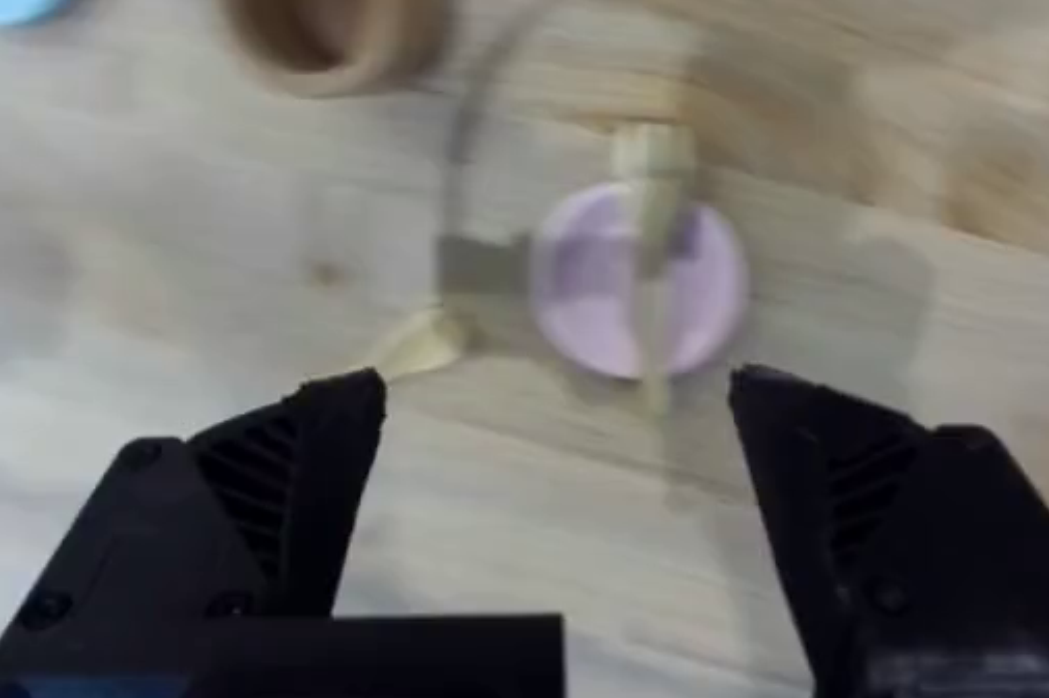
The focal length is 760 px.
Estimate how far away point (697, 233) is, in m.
0.286
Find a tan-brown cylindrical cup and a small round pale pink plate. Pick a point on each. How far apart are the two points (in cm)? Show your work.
Tan-brown cylindrical cup: at (338, 34), depth ~ 27.3 cm
Small round pale pink plate: at (581, 253), depth ~ 29.7 cm
Offset in the image plane ~ 11.7 cm
Depth offset = 29.7 - 27.3 = 2.4 cm
Total distance = sqrt(offset in the image plane**2 + depth offset**2) = sqrt(11.7**2 + 2.4**2) = 11.9 cm
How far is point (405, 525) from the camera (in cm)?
35.6
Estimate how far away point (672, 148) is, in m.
0.281
